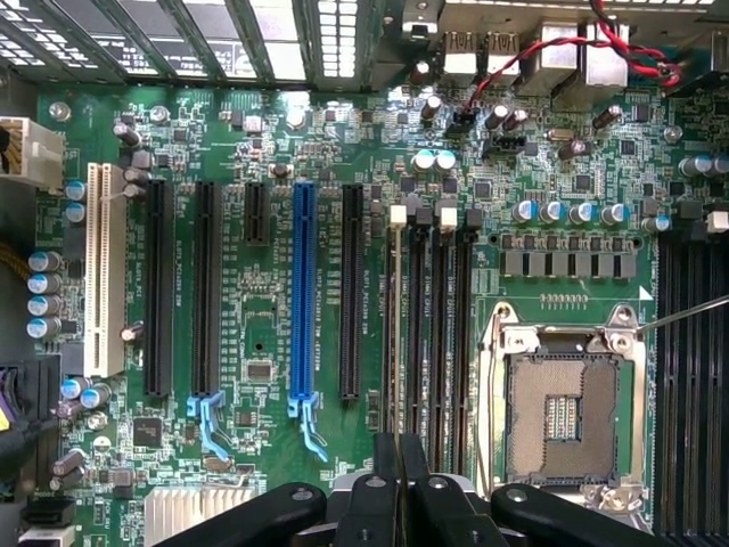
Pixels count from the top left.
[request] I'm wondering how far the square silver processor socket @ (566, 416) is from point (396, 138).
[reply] 5.8 inches
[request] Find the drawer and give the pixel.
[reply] No drawer in view, so I can't say.
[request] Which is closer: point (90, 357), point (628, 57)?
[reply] point (628, 57)
